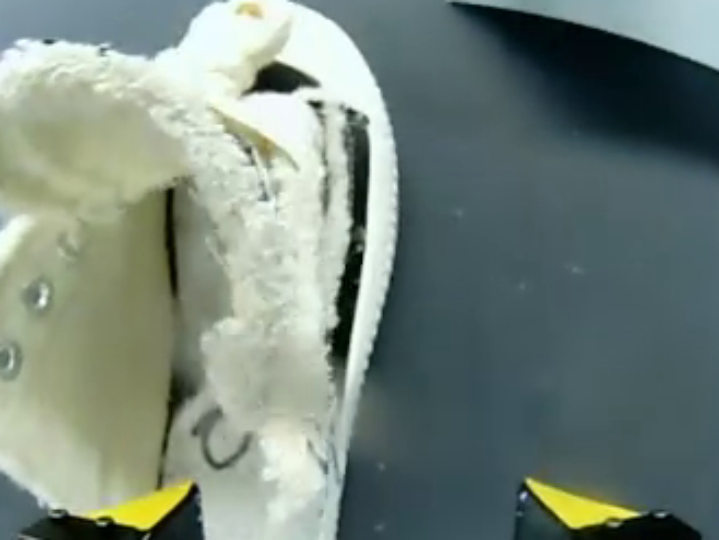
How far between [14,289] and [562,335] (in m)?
0.193

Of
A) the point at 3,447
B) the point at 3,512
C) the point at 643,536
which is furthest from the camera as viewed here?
the point at 3,512

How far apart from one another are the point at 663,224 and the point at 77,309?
0.804 feet

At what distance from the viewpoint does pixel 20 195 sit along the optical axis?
89 millimetres

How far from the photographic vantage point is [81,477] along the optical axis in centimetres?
11.1

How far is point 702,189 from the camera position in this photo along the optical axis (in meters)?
0.199

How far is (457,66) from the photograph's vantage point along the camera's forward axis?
209mm

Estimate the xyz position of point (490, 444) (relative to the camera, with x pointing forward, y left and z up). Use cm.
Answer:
(16.9, -5.2, -6.8)

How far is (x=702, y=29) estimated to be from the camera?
0.193 meters

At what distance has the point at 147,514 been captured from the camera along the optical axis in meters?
0.083

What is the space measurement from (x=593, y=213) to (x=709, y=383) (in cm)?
10.3

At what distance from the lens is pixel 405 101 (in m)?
0.203

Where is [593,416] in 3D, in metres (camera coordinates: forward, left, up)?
(0.171, -0.099, -0.059)

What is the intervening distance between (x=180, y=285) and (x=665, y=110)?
0.864 ft

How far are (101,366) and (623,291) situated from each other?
0.683 feet

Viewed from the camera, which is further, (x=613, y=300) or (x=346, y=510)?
(x=613, y=300)

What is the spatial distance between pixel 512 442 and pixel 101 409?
0.152 metres

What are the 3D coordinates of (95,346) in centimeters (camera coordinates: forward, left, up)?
(12.5, 8.1, -2.1)

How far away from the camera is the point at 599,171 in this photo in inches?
7.78

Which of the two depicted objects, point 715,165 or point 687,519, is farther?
point 715,165

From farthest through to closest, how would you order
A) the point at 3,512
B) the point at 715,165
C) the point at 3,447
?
1. the point at 715,165
2. the point at 3,512
3. the point at 3,447

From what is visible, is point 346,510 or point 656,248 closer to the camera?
point 346,510

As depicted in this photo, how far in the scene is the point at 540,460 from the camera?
6.58 inches
